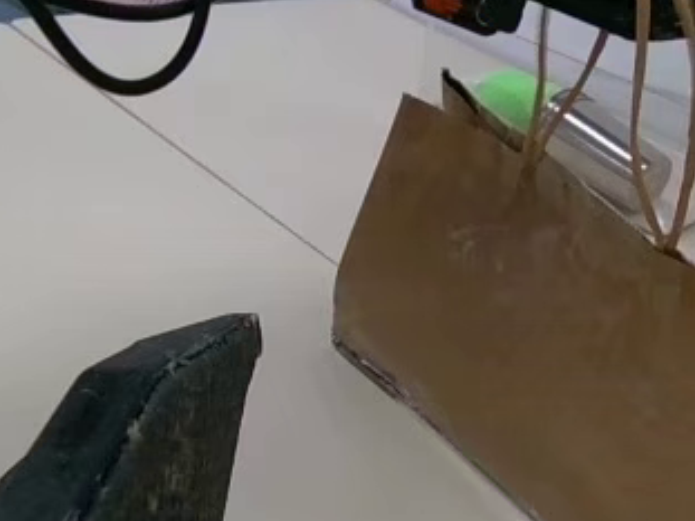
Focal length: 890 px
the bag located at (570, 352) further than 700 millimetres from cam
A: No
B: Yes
A
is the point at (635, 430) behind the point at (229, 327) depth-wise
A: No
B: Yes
B
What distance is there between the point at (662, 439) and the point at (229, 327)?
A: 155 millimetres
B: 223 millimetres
B
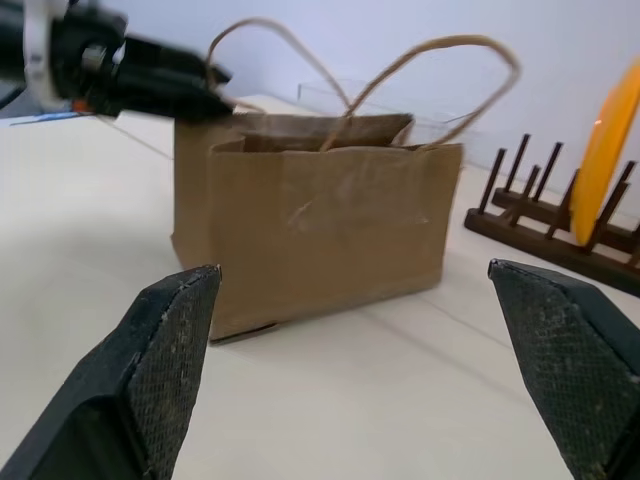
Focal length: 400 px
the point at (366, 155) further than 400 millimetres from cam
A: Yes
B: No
B
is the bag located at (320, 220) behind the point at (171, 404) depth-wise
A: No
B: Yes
B
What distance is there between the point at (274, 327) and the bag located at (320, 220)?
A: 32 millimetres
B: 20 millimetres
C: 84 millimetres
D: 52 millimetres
C
